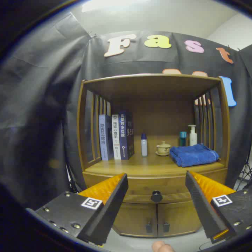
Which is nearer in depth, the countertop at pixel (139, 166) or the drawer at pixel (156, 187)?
drawer
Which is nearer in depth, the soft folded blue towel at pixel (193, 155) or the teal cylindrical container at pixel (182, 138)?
soft folded blue towel
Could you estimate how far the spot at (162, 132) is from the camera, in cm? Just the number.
67.0
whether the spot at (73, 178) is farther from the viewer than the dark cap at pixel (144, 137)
Yep
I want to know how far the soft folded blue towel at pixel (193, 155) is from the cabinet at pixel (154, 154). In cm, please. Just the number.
28.3
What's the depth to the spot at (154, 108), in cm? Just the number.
68.9
